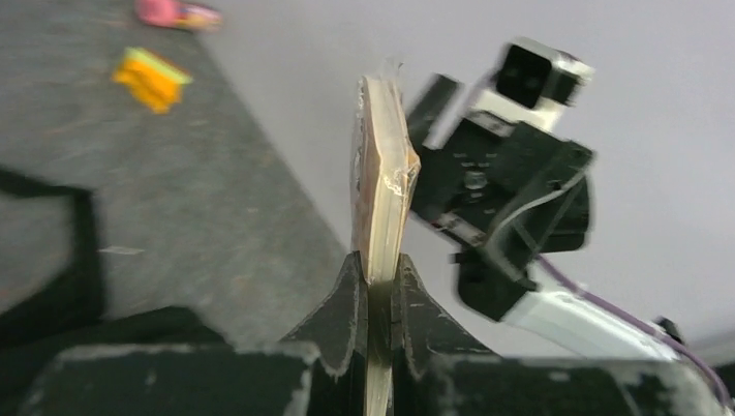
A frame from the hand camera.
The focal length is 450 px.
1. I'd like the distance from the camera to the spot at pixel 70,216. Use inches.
The camera is 18.1 inches from the spot at pixel 70,216.
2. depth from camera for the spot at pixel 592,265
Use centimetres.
Roughly 75.3 centimetres from the viewpoint.
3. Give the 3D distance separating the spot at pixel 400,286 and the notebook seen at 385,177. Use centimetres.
Around 2.7 centimetres, point to point.
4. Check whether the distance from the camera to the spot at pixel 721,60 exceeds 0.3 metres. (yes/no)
yes
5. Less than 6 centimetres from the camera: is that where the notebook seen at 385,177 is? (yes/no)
no
